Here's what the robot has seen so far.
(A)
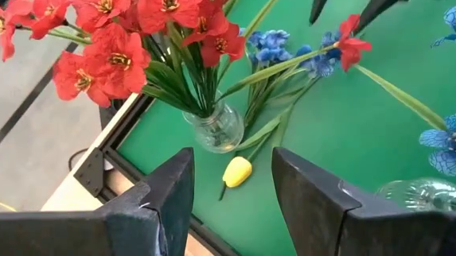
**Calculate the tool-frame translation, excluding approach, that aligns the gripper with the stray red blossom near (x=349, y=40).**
8cm right, 4cm up

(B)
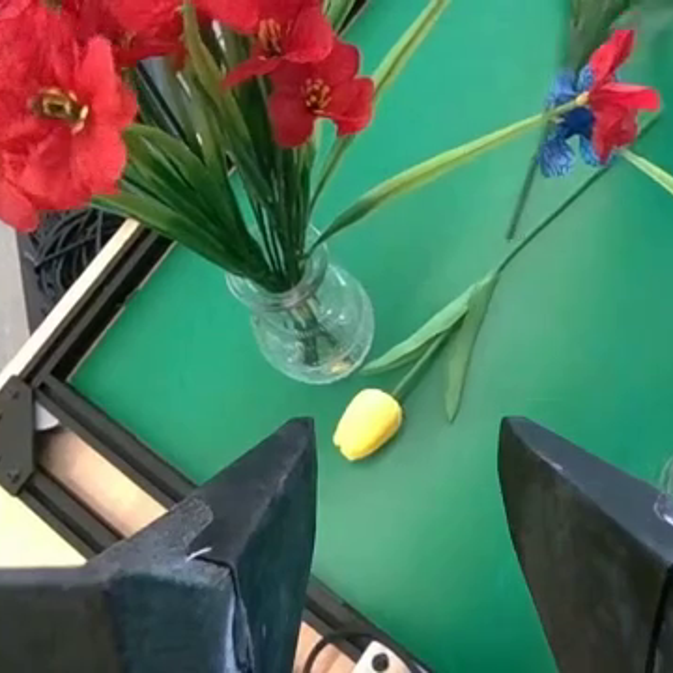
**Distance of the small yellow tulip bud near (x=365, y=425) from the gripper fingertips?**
25cm

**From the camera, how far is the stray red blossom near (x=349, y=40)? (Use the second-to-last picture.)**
16cm

